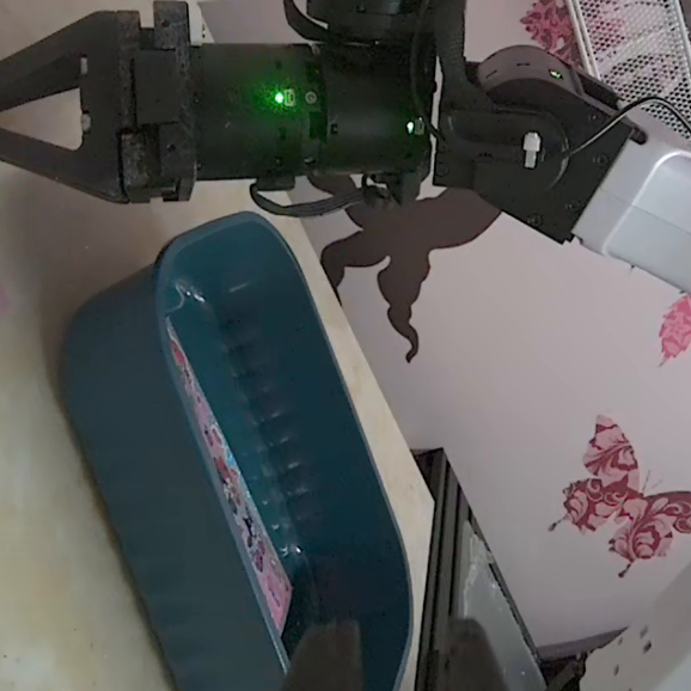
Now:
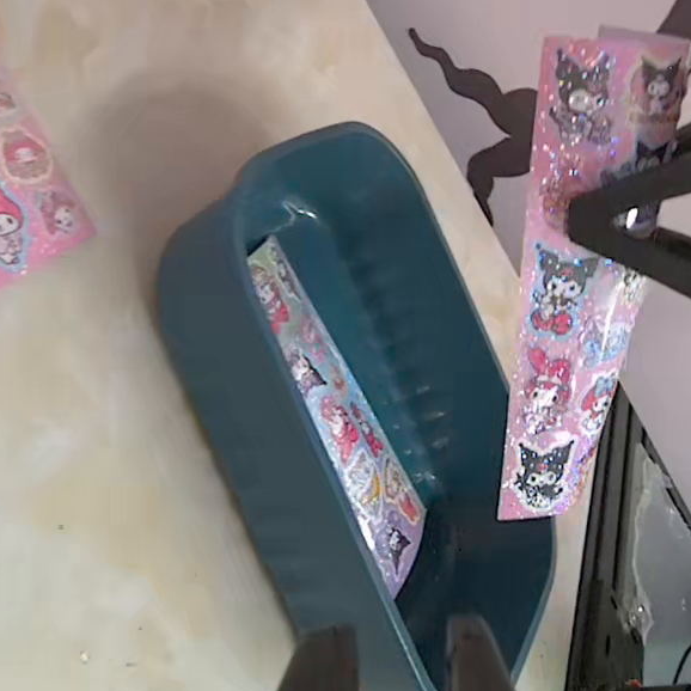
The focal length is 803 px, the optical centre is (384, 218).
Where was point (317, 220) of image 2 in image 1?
[203, 303]
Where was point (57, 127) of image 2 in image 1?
out of view
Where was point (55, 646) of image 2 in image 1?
out of view
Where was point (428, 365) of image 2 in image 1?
[299, 441]
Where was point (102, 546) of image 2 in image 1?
[9, 616]
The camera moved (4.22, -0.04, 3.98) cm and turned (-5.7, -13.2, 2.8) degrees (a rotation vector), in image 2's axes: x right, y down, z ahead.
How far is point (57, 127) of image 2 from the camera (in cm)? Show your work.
In image 1: out of view, so can't triangulate
Depth ≈ 33.3 cm
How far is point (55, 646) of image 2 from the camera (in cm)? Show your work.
In image 1: out of view, so can't triangulate
Depth ≈ 26.2 cm
